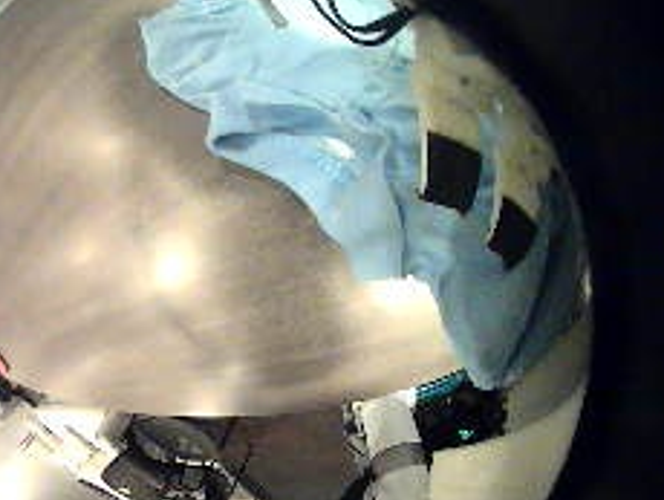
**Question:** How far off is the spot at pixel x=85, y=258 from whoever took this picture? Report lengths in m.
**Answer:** 0.144 metres

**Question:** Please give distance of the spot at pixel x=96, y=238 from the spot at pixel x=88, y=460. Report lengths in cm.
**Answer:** 245.1 centimetres

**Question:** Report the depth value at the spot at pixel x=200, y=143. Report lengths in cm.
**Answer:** 16.5 centimetres

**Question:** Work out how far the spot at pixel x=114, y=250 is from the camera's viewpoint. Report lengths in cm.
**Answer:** 15.6 centimetres

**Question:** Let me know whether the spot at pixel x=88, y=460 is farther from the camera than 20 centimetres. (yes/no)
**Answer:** Yes

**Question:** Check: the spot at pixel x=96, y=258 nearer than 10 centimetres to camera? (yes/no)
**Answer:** No

